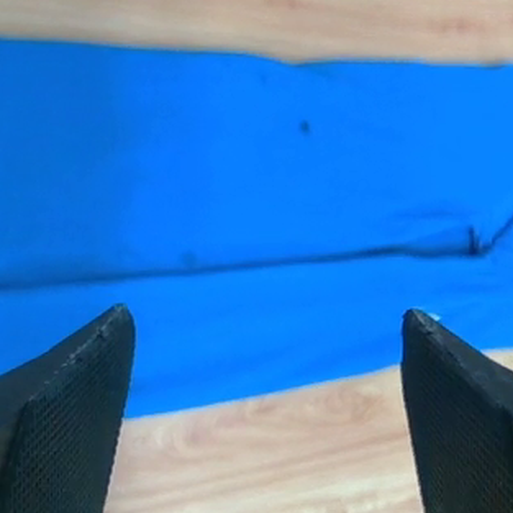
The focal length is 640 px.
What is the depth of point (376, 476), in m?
0.495
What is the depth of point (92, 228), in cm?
36.5
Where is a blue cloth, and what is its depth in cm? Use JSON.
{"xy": [267, 207], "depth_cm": 41.5}
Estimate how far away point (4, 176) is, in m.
0.339
